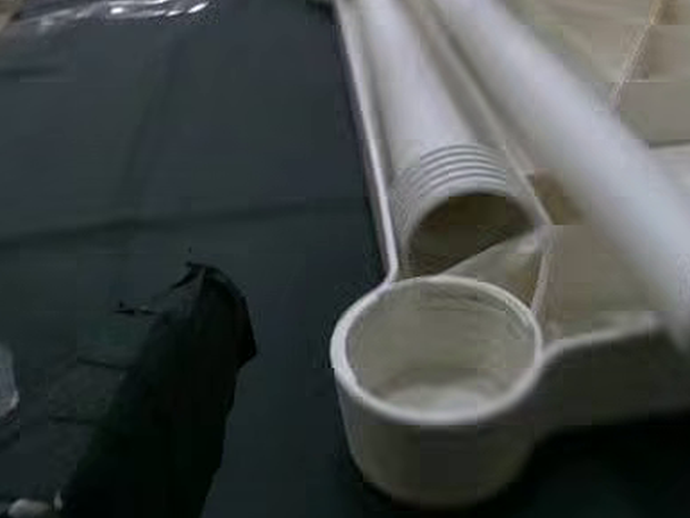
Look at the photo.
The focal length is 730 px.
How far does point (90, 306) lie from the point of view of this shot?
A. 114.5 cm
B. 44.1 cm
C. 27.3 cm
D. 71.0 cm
C.
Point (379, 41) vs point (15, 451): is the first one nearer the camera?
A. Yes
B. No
B.
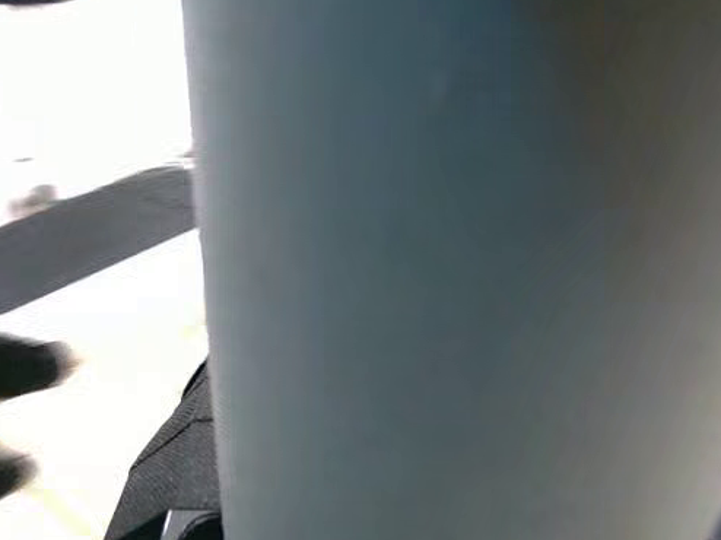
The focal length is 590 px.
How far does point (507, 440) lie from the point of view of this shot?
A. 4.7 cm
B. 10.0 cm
A.
